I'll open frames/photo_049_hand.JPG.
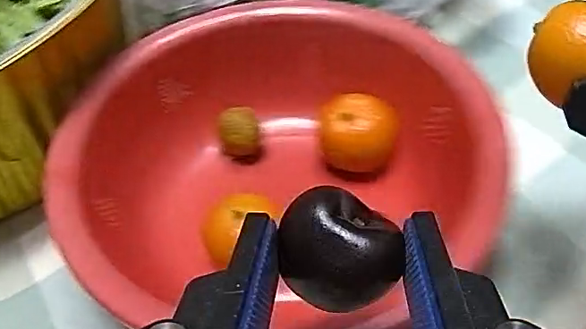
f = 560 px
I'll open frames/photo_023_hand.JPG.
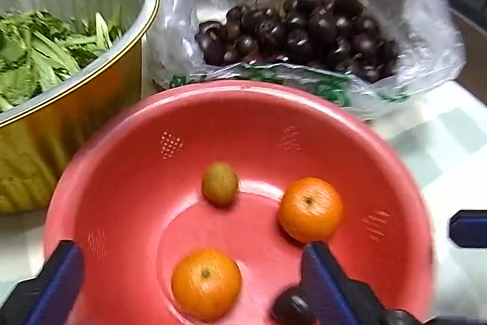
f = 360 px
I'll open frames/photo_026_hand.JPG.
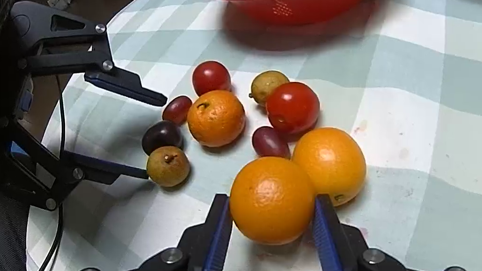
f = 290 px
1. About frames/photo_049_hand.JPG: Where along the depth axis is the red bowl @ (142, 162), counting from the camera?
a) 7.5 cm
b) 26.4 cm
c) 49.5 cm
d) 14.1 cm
b
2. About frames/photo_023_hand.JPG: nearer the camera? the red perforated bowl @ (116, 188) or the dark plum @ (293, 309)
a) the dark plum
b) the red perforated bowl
a
